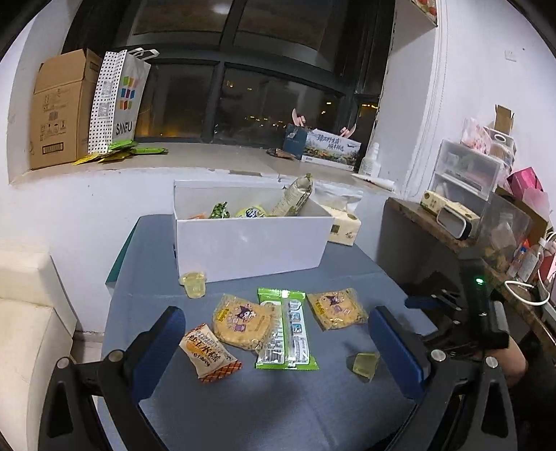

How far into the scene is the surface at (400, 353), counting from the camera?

0.069m or so.

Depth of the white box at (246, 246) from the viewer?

The white box at (246, 246) sits about 0.348m away.

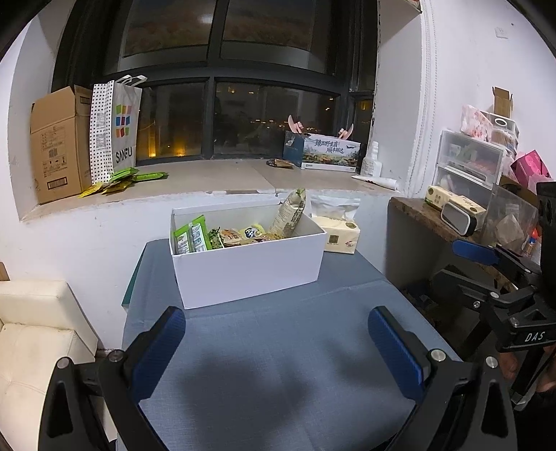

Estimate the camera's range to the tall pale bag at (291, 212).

The tall pale bag at (291, 212) sits about 0.480m away.

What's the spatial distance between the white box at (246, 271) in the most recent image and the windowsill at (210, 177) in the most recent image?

Roughly 0.434m in a straight line.

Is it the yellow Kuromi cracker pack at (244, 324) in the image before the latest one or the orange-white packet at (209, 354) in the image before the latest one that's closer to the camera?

The orange-white packet is closer.

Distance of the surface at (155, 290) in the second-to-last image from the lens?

I'd say 0.300m.

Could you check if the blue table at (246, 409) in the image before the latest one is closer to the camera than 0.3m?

Yes.

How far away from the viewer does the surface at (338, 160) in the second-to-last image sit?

The surface at (338, 160) in the second-to-last image sits about 0.980m away.

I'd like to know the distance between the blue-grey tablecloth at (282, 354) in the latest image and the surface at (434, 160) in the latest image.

I get 0.942m.

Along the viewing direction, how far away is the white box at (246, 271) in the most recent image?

I'd estimate 0.369m.

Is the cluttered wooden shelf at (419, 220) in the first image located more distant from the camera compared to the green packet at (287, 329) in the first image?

Yes.

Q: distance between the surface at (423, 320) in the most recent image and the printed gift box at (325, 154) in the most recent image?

0.773m or so.

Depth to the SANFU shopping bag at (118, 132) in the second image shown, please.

Roughly 0.638m.

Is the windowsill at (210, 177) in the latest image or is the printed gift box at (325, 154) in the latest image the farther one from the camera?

The printed gift box sits farther back.

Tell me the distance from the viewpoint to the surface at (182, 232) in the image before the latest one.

About 0.287m from the camera.

